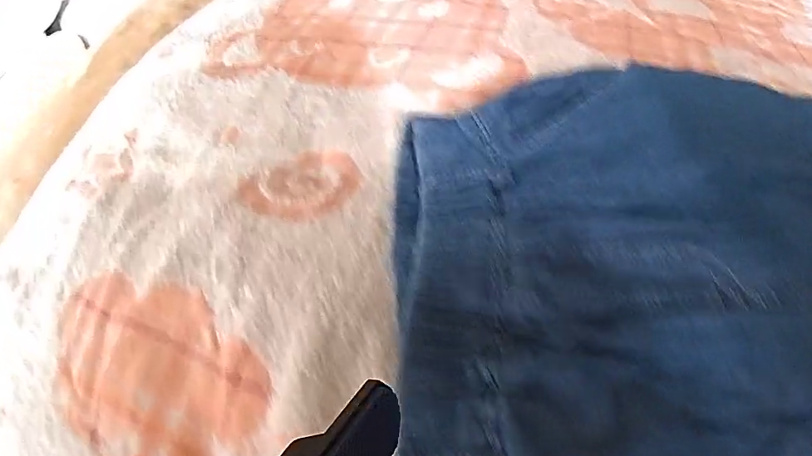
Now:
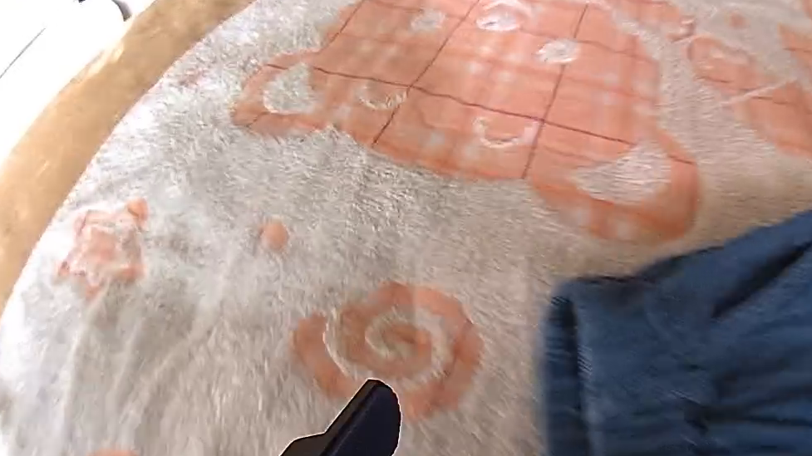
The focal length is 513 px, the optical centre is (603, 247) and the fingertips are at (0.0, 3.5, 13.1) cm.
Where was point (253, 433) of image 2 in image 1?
[203, 234]
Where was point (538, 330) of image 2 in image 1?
[395, 157]
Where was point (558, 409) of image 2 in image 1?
[402, 194]
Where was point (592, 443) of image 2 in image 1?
[420, 204]
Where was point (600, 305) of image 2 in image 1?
[430, 124]
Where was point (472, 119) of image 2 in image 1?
[367, 52]
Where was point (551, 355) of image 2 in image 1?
[402, 166]
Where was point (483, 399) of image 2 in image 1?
[357, 201]
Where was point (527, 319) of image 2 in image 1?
[391, 156]
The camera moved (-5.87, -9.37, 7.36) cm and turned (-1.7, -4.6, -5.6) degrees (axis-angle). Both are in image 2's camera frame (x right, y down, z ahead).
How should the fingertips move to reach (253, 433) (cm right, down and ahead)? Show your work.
Match in image 1: (203, 234)
Lens distortion: too large to triangulate
Depth by eye ≈ 13.9 cm
Right of the camera ≈ -12.2 cm
Down from the camera ≈ 6.5 cm
Offset = (right, down, depth) - fingertips = (-12.2, 6.5, 13.9) - (0.0, 3.5, 13.1) = (-12.2, 3.0, 0.8) cm
Between the fingers? no
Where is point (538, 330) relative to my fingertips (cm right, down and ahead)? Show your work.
Match in image 1: (395, 157)
Lens distortion: small
Without the rotation = (395, 157) rotated by (1.7, 4.6, 5.6) degrees = (451, 126)
Shift in y = 126 - 330 = -204 px
Pixels from centre = 126 - 247 = -121 px
Depth = (focal length × move down - pixels from centre × move ahead) / shift = (513 × (-9.37) - (-121) × 7.36) / (-204) = (-4806.81 - (-890.56)) / (-204) = -3916.25 / (-204) = 19.2 cm
Right of the camera = (x - centre x) × depth / focal length = (538 - 603) × 19.2 / 513 = -2.4 cm
Down from the camera = (y - centre y) × depth / focal length = (330 - 247) × 19.2 / 513 = 3.1 cm
Offset = (right, down, depth) - fingertips = (-2.4, 3.1, 19.2) - (0.0, 3.5, 13.1) = (-2.4, -0.4, 6.1) cm
Between the fingers? no
